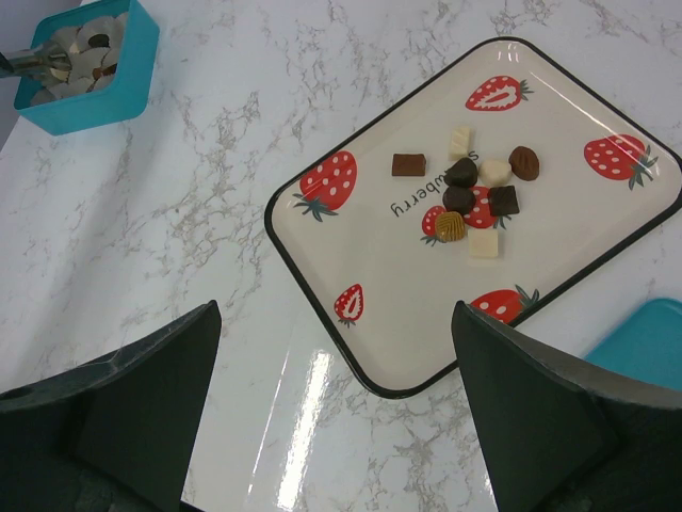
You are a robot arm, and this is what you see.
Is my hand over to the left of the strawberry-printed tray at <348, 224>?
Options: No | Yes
Yes
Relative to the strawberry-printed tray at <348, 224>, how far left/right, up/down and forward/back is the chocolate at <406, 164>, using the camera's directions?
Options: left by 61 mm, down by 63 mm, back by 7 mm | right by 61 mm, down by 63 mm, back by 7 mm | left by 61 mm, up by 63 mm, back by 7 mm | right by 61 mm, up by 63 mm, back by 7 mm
right by 61 mm, up by 63 mm, back by 7 mm
